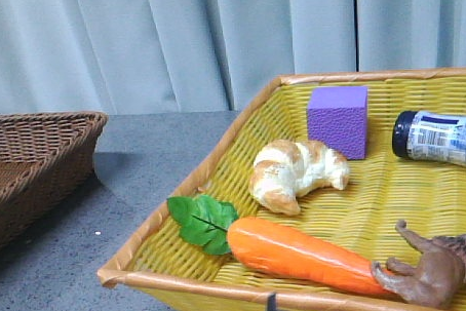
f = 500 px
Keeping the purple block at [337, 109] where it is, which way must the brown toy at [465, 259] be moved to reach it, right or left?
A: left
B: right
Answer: A
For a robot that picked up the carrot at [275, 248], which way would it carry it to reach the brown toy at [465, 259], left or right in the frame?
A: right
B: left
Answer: A
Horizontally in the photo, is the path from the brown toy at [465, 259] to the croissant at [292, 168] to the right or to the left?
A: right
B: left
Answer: B
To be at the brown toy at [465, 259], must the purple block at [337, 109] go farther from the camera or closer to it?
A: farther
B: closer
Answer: B
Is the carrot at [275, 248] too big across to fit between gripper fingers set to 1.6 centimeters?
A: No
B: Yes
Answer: B
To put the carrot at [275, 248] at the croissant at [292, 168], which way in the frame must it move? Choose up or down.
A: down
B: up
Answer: B
